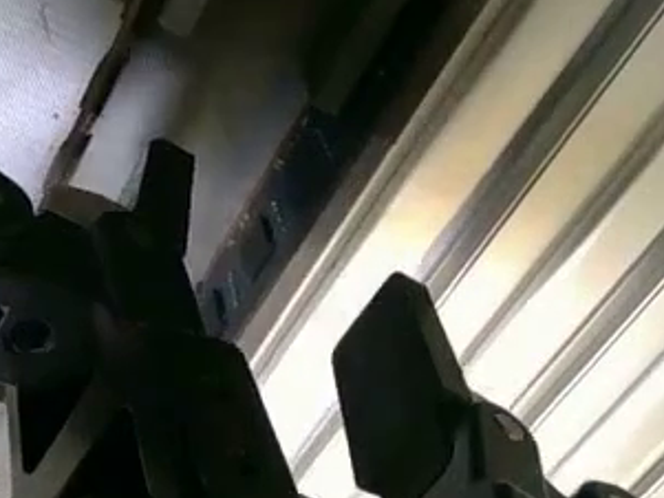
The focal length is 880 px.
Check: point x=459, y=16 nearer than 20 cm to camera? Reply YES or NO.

YES

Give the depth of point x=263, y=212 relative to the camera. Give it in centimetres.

15.6 cm

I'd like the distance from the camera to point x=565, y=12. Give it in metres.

0.159 m

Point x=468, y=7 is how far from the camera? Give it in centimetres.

12.7 cm

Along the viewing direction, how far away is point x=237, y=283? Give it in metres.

0.157 m

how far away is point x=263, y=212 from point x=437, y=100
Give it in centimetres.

3.8 cm

